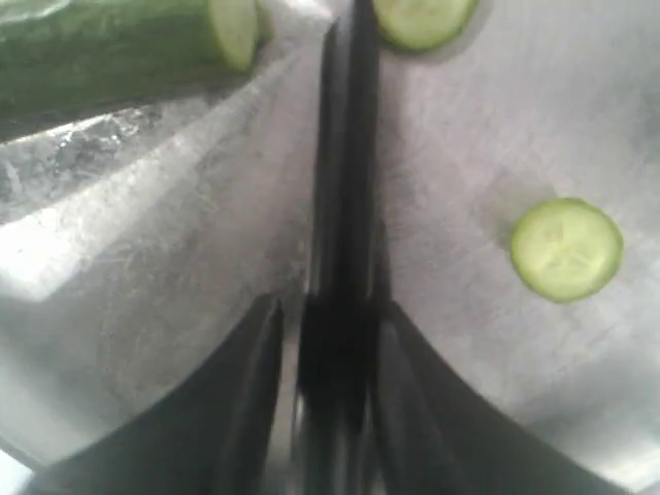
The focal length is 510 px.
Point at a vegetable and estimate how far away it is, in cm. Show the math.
Position in the image: (567, 244)
Edge pixels: (529, 211), (604, 286)
Span in the image = sqrt((604 - 529)^2 + (286 - 211)^2) = 106 px
Real span ≈ 2.2 cm
Depth = focal length * real span / span in the image = 510 * 2.2 / 106 = 10.6 cm
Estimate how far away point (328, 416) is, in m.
0.106
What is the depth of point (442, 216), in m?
0.121
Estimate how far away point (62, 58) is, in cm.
10.0
